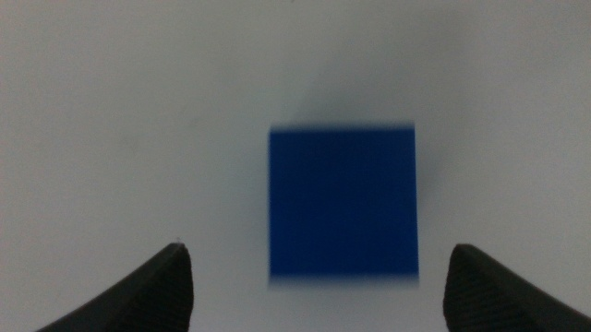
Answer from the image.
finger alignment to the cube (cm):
right: 1.0 / up: 1.3
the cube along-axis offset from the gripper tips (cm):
2.4
